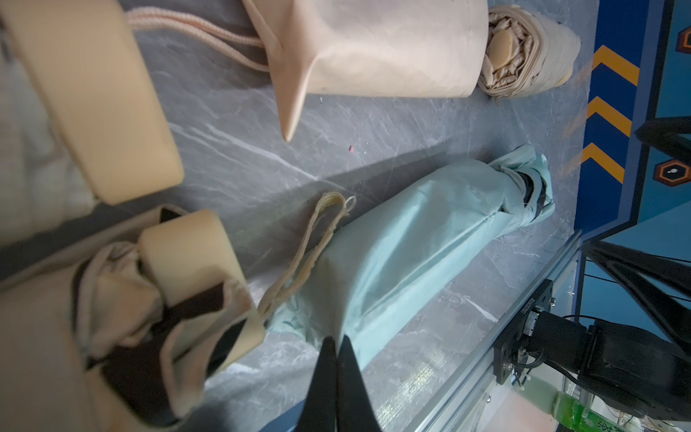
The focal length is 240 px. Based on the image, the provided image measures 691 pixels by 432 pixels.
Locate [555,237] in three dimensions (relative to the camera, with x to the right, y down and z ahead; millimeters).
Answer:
(387, 41, 429)

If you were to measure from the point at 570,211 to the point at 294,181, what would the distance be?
577 millimetres

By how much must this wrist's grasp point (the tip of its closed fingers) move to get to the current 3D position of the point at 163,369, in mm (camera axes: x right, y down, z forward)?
(-42, -15, -38)

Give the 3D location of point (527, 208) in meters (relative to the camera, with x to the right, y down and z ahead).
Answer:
(0.166, -0.003, 0.211)

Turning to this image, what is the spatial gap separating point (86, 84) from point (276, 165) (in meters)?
0.069

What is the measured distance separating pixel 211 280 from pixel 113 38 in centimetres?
6.7

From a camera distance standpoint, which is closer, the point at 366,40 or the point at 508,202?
the point at 366,40

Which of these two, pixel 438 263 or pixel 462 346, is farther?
pixel 462 346

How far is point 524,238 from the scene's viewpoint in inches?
13.31

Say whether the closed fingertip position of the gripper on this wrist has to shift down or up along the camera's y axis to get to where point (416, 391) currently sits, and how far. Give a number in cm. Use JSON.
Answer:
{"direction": "down", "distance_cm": 10.8}

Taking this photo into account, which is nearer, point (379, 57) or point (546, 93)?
point (379, 57)

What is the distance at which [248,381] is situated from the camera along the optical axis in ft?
0.422

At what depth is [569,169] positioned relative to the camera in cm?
42.2

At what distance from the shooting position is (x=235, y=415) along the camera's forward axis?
127mm

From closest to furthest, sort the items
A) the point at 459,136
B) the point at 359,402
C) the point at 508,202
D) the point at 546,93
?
1. the point at 359,402
2. the point at 508,202
3. the point at 459,136
4. the point at 546,93

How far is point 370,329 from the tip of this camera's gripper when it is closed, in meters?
0.022

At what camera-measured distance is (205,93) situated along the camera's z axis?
0.329ft

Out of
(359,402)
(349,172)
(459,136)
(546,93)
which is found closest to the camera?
(359,402)

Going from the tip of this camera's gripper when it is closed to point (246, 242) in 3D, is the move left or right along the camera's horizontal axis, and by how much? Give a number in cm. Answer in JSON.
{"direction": "left", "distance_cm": 4.5}

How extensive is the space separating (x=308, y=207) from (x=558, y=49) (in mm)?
231

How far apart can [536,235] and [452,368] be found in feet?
0.784

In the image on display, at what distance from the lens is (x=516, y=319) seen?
0.352 m

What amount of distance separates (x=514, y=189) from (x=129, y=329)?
0.796 feet

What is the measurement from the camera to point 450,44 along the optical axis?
0.415ft

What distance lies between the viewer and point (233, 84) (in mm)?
106

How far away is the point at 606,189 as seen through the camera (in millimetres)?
489

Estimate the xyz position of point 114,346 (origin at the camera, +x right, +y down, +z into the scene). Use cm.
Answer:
(-5.7, 3.2, 6.2)
